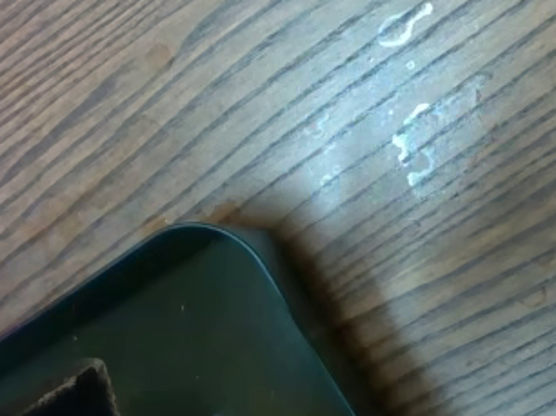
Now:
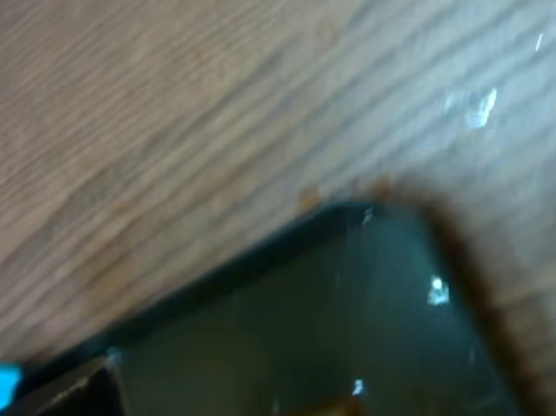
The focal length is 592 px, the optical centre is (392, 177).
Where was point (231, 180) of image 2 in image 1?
[68, 214]
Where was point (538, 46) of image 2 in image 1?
[369, 63]
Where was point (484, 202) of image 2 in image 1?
[329, 218]
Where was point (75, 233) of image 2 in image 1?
out of view
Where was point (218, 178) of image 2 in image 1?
[54, 213]
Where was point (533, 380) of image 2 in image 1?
[388, 389]
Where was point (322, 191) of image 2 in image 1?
[167, 216]
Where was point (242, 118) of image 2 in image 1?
[76, 148]
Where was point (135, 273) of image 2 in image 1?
out of view
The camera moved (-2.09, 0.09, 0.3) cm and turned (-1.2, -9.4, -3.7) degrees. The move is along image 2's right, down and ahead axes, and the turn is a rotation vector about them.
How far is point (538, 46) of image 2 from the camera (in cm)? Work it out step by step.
Same point in image 1: (369, 63)
Lens distortion: small
Without the rotation = (369, 63) rotated by (1.2, 9.4, 3.7) degrees = (475, 51)
Parallax in x = 475 − 538 = -63 px
Pixels from centre = 475 − 392 = 83 px
Depth = (focal length × move right − pixels from centre × move ahead) / parallax = (592 × (-2.09) − 83 × 0.3) / (-63) = (-1237.28 − 24.9) / (-63) = -1262.18 / (-63) = 20.0 cm
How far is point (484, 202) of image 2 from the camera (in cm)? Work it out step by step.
Same point in image 1: (329, 218)
Lens distortion: small
Without the rotation = (329, 218) rotated by (1.2, 9.4, 3.7) degrees = (424, 204)
Parallax in x = 424 − 484 = -60 px
Pixels from centre = 424 − 392 = 32 px
Depth = (focal length × move right − pixels from centre × move ahead) / parallax = (592 × (-2.09) − 32 × 0.3) / (-60) = (-1237.28 − 9.6) / (-60) = -1246.88 / (-60) = 20.8 cm
